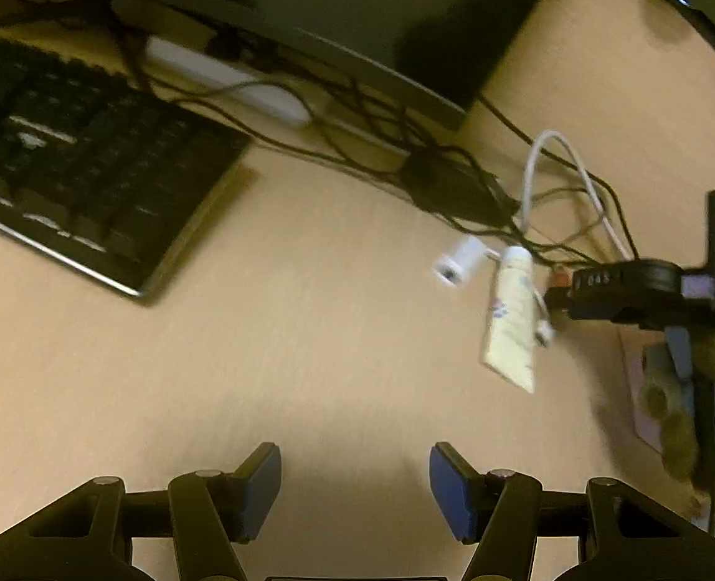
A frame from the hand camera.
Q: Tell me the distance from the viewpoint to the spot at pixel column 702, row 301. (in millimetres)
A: 206 mm
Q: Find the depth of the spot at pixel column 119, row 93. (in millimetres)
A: 235 mm
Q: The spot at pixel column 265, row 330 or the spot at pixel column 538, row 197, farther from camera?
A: The spot at pixel column 538, row 197
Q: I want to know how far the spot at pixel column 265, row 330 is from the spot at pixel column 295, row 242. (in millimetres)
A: 77 mm
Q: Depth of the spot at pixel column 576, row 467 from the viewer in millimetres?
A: 265 mm
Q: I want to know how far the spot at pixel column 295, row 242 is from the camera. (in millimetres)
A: 288 mm
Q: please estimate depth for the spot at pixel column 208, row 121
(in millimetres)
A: 263 mm
